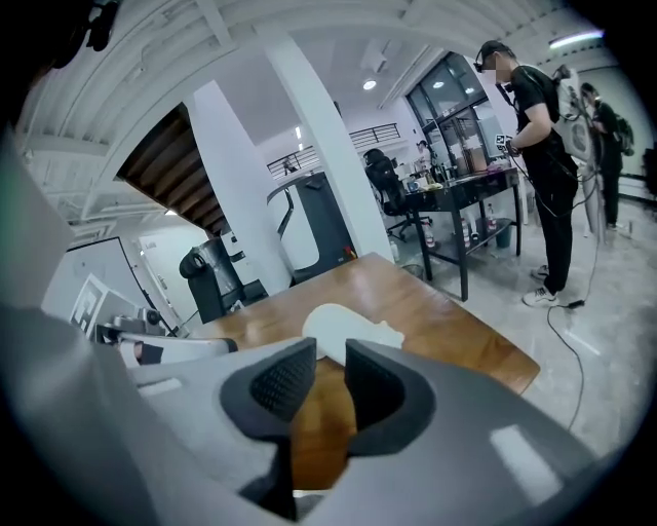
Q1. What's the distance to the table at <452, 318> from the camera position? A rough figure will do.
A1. Approximately 21 centimetres

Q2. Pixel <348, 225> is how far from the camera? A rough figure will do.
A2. Approximately 111 centimetres

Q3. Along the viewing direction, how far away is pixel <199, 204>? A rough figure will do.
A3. Approximately 208 centimetres

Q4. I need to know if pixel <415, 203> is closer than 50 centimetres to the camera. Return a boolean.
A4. False

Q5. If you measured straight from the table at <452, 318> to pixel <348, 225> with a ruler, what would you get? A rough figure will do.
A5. Approximately 97 centimetres

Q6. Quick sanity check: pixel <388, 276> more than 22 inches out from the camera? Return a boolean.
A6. False

